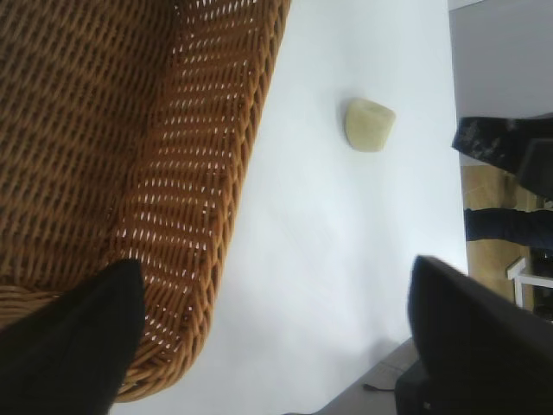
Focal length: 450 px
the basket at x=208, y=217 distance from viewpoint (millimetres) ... 249
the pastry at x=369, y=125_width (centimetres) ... 5.2
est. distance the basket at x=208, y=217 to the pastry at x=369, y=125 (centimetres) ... 27.9
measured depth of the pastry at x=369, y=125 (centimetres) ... 47.8
